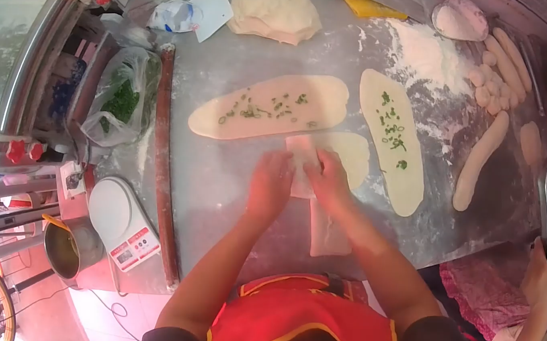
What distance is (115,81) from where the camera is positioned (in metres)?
0.44

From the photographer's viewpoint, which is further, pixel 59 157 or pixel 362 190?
pixel 362 190

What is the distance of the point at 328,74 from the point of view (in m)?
0.50

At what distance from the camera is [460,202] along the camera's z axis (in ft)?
1.53

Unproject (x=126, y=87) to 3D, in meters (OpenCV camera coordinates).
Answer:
(-0.351, -0.211, 0.498)

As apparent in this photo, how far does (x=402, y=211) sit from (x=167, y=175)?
520mm

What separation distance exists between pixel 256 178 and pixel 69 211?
57.0 centimetres

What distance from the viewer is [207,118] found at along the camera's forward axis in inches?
19.58

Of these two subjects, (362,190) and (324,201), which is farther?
(362,190)

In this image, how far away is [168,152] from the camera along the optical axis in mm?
492

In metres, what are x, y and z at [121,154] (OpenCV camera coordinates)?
(-0.361, -0.048, 0.507)

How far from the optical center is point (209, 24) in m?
0.49

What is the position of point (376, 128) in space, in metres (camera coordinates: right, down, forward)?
(0.217, -0.093, 0.489)

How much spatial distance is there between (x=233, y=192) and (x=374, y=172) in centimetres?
29.6

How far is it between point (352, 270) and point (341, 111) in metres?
0.35

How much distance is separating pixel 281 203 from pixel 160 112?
31.8 centimetres

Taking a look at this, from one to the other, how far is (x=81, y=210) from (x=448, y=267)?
3.804 ft

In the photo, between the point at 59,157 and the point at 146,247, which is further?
the point at 146,247

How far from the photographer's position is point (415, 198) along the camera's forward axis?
489mm

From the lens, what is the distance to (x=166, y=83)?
1.571 feet

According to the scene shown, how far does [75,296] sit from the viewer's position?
4.022ft
